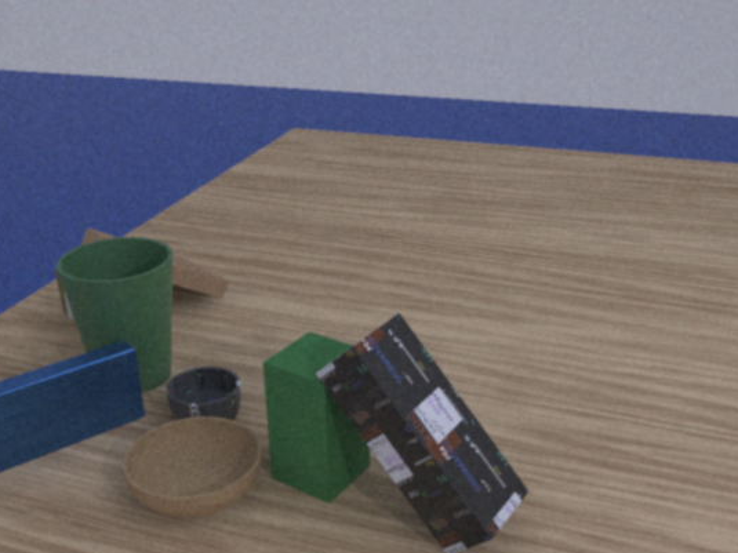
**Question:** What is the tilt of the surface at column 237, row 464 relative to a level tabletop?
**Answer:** 0 degrees

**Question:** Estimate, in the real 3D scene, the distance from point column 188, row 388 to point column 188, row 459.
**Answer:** 7.7 cm

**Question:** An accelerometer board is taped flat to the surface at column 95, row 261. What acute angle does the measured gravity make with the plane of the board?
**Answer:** 7 degrees

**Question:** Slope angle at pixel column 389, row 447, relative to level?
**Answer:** 90 degrees

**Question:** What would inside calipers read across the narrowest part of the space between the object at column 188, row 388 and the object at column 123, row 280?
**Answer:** 2.4 cm

